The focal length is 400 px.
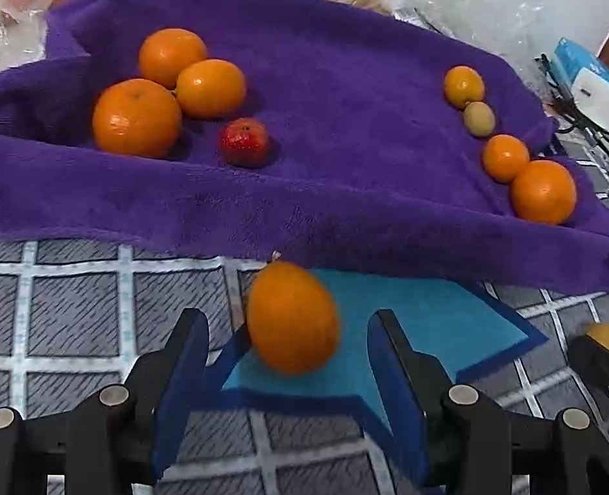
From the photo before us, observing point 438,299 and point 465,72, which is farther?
point 465,72

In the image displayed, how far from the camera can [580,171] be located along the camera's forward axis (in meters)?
0.220

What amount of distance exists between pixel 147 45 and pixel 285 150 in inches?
3.80

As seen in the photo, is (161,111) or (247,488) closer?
(247,488)

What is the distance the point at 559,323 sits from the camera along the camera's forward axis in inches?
7.37

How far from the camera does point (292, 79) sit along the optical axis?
0.236 meters

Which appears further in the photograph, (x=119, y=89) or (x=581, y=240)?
(x=581, y=240)

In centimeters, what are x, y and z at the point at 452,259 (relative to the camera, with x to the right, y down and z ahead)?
(6.7, 0.6, 17.2)

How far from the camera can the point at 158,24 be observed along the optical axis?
0.230 meters

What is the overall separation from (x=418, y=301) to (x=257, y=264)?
73 millimetres

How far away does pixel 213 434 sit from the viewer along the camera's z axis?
4.68 inches

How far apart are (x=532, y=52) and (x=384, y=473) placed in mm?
596

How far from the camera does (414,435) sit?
74mm

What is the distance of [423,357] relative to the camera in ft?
0.301

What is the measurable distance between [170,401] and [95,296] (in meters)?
0.073

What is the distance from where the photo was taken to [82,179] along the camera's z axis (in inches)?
4.90

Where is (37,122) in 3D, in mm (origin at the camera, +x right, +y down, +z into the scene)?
(-114, -52, 137)

